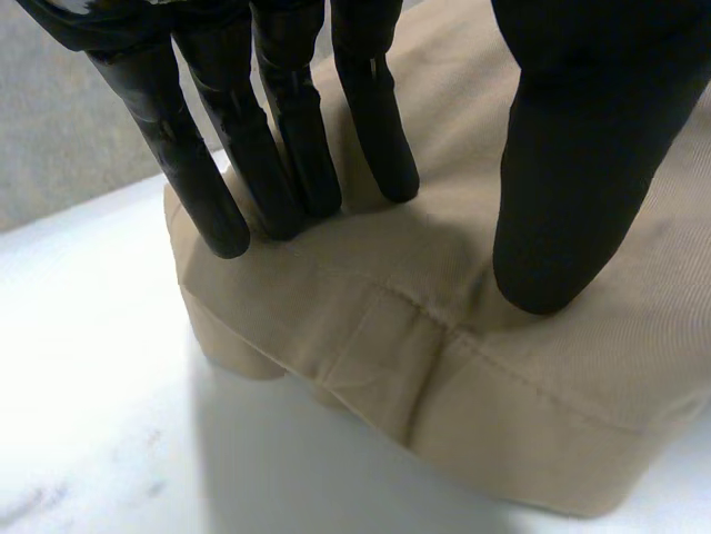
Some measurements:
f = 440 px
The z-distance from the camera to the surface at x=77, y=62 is 56 cm.
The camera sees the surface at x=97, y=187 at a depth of 62 cm.
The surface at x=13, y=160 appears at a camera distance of 57 cm.
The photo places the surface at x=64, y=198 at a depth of 61 cm.
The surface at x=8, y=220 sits 60 cm from the camera.
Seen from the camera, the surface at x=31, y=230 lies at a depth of 58 cm.
